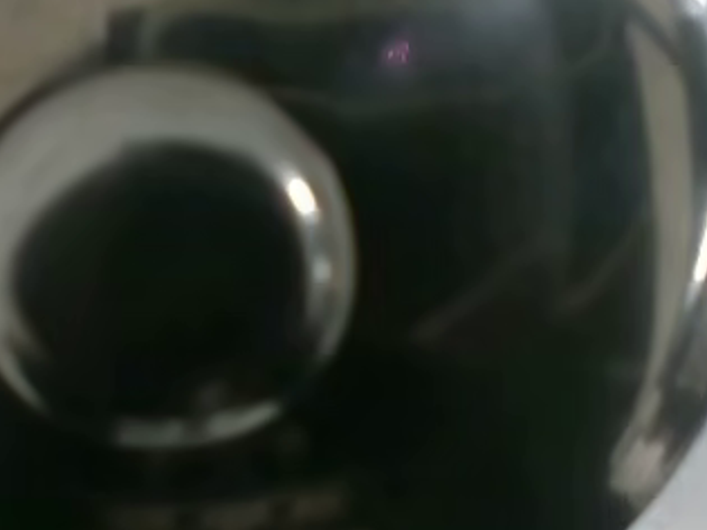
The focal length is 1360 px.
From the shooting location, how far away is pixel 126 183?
0.07m

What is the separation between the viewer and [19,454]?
76 mm

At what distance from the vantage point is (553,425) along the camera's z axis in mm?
79

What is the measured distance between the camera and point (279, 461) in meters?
0.08

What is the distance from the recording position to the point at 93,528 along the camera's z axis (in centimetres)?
7.7

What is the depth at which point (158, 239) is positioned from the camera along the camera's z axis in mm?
70

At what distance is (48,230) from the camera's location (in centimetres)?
7.0

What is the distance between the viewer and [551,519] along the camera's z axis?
0.08 m
